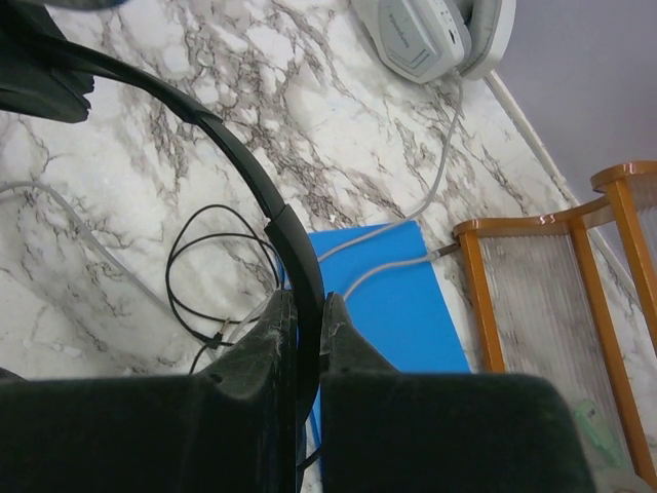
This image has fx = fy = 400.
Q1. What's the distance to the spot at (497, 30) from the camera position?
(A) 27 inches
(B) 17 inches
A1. B

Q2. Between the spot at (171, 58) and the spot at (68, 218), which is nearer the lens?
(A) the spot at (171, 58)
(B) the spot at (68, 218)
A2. B

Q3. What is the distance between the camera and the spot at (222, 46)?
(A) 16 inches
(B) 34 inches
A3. A

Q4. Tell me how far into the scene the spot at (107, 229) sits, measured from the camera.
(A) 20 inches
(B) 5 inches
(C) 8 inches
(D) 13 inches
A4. D

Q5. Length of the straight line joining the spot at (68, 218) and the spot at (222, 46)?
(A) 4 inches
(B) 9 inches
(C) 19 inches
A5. B

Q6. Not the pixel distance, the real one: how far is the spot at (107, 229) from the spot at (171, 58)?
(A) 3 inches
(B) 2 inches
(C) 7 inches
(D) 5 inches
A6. C

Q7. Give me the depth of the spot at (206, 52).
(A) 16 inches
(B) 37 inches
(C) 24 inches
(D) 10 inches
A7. A

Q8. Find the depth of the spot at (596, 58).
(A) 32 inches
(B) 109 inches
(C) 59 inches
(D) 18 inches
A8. D

